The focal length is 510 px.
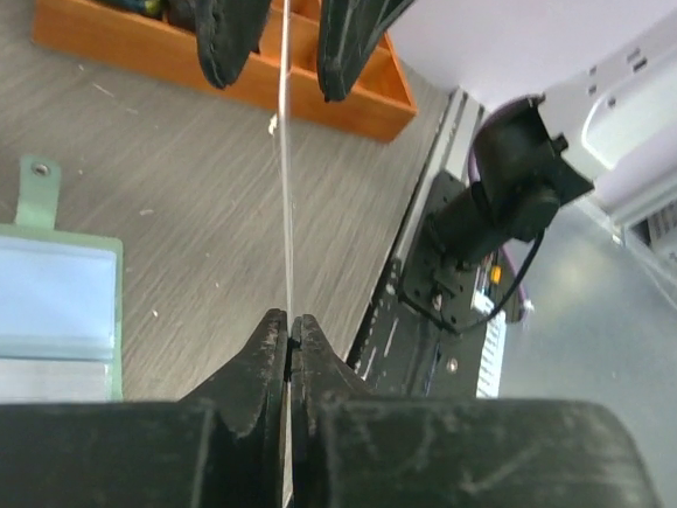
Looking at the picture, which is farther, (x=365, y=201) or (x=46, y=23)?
(x=365, y=201)

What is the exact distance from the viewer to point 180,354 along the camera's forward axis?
0.983 feet

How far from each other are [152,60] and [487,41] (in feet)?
1.488

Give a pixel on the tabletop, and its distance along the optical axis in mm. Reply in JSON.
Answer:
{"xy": [187, 188], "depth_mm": 369}

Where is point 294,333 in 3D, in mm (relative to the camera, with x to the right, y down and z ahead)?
(-11, 19, 120)

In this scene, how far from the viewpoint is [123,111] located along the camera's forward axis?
0.374 m

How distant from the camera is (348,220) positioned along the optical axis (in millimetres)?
449

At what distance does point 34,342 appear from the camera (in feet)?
0.818

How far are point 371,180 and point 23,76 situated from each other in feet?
1.005

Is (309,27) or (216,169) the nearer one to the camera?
(216,169)

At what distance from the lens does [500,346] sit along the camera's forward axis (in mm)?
470

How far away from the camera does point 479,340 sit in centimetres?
45.4

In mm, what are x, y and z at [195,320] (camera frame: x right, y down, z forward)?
(-92, 43, 317)

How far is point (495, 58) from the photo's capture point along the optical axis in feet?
2.240

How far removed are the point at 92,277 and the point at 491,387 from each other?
32.5cm

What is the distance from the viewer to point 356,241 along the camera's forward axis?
1.448ft

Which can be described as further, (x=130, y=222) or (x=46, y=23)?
(x=46, y=23)

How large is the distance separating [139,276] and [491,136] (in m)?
0.293
